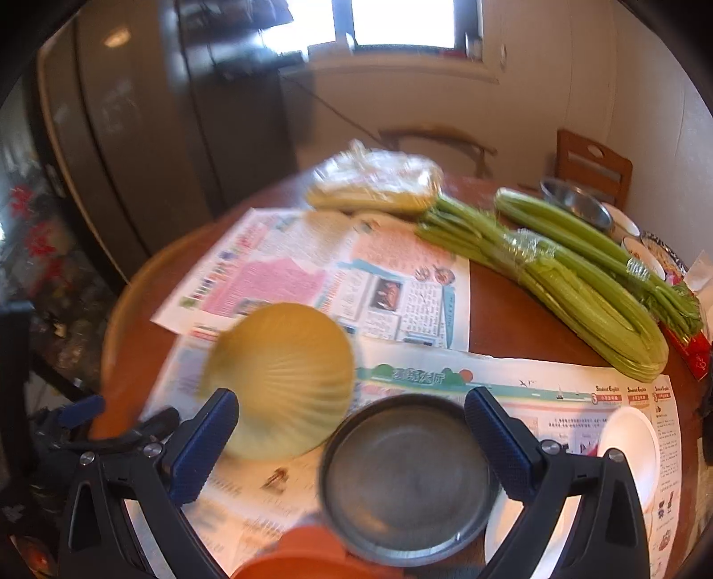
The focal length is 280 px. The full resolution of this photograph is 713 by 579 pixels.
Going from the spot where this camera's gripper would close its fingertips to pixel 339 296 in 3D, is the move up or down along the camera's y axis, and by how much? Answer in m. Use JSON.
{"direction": "up", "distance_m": 0.053}

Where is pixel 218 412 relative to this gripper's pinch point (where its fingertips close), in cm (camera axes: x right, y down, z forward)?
(-5.3, 0.2, -4.0)

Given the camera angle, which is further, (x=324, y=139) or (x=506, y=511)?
(x=324, y=139)

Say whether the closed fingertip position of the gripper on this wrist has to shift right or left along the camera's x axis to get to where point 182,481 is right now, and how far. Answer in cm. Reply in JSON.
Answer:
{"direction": "left", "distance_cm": 5.2}

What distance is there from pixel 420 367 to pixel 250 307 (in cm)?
20.1

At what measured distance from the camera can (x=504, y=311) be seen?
0.284 metres

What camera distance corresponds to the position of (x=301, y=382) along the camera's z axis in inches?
9.11

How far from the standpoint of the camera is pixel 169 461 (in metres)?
0.058

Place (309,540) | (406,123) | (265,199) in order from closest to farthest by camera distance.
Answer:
(309,540), (265,199), (406,123)

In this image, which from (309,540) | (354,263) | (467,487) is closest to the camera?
(309,540)

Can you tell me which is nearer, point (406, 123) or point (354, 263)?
point (354, 263)

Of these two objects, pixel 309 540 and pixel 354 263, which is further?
pixel 354 263

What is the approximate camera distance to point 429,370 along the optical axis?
0.799 ft

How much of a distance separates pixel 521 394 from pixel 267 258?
346 millimetres

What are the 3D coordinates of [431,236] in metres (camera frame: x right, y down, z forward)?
(0.107, -0.105, 0.360)

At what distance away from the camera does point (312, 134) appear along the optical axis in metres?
1.068

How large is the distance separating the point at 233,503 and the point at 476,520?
196 millimetres

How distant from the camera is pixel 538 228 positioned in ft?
1.141

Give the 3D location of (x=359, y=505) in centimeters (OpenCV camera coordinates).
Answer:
(0.4, 15.0, 17.3)

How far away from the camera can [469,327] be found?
0.273 m

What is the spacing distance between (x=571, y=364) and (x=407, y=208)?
0.999ft

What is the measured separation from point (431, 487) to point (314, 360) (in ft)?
0.487

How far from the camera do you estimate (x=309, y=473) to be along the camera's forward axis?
7.55 inches

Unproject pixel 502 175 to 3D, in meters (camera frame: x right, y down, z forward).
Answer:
(0.696, -0.637, 1.029)

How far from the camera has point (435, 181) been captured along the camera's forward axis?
0.414 m

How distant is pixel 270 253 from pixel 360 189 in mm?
163

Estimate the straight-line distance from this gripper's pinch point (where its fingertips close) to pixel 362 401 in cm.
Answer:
10.9
